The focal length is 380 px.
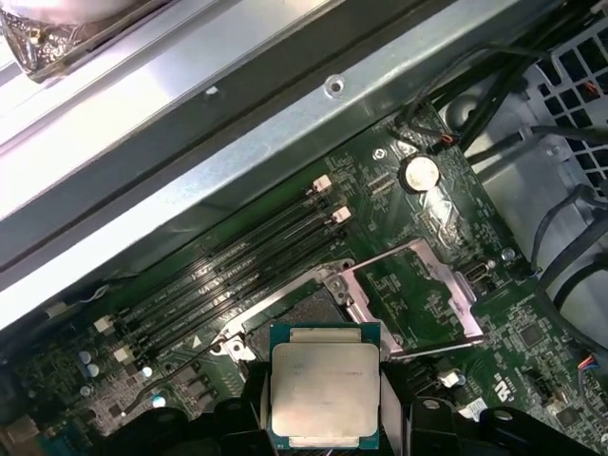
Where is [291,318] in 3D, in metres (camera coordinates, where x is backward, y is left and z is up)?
(-0.228, 0.007, -0.051)

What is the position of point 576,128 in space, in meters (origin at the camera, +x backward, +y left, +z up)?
(-0.222, -0.164, 0.063)

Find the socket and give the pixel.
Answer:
(295, 320)

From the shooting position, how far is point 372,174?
0.228 m

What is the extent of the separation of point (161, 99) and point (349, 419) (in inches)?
8.74

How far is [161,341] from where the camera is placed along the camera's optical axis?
9.00 inches

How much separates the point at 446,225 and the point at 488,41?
103mm

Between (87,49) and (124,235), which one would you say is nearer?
(124,235)

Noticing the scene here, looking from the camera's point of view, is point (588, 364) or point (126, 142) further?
point (588, 364)

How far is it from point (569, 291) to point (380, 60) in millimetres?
229

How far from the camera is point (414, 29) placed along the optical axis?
0.078 meters

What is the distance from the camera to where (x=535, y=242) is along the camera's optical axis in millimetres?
241

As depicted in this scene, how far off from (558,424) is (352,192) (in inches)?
7.78

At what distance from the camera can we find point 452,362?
9.23 inches

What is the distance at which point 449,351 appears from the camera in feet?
0.768

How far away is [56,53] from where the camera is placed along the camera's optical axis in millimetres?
235

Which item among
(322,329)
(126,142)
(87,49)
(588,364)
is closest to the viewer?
(126,142)

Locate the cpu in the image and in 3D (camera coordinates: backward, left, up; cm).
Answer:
[324,393], at (-14.9, -0.9, -6.4)

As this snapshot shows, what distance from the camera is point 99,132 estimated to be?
24.9 centimetres
